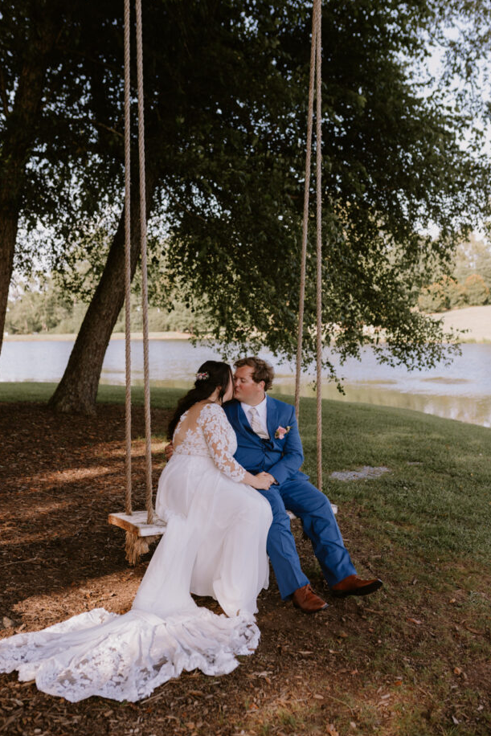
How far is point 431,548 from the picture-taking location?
205 inches

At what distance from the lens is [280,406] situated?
4.35 meters

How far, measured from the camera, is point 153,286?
1212 centimetres

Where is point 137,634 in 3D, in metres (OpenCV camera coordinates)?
(-0.52, 1.27, 3.15)

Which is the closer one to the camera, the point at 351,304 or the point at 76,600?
the point at 76,600

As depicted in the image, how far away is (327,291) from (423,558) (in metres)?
4.52

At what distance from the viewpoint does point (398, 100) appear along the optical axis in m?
9.15

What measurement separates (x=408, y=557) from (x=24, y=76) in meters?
7.31

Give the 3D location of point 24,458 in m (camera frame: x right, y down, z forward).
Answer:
(-2.55, 1.04, 7.63)

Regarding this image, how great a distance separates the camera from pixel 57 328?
69.3 metres

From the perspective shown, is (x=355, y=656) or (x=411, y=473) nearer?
(x=355, y=656)

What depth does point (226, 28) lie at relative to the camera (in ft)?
28.5

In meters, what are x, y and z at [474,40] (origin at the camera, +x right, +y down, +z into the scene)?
(3.83, -5.47, 10.95)

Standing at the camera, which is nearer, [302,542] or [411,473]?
[302,542]

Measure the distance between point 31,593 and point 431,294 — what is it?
961cm

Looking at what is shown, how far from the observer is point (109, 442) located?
28.0ft

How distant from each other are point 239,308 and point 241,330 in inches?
16.7

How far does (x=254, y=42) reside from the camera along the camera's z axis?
8.46 meters

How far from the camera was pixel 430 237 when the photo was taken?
11434mm

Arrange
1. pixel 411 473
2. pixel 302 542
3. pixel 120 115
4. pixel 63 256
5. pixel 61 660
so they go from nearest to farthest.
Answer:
pixel 61 660 < pixel 302 542 < pixel 411 473 < pixel 120 115 < pixel 63 256

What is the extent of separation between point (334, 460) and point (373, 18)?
5850 mm

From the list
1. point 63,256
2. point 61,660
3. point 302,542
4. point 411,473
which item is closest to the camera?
point 61,660

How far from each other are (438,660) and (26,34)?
27.3 ft
